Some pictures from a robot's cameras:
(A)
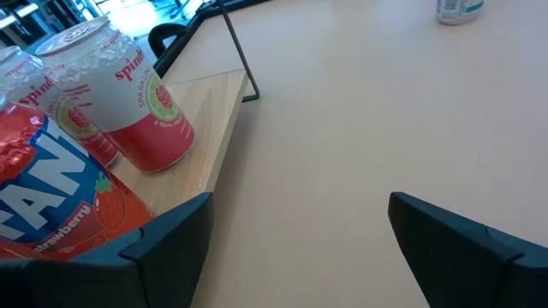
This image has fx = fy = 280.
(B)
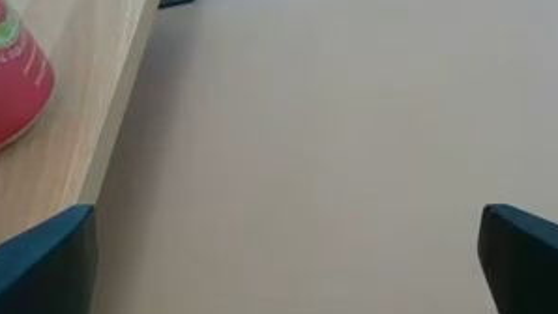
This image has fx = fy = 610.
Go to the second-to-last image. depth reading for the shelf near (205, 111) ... 12.6 inches
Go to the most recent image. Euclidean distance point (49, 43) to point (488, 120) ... 8.5 inches
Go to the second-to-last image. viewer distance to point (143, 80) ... 8.4 inches
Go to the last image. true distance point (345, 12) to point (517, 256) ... 10.3 inches
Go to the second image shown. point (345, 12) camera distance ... 13.4 inches
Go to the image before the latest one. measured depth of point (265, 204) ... 10.3 inches
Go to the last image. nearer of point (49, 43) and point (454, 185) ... Point (454, 185)
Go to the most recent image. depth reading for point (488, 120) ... 10.5 inches
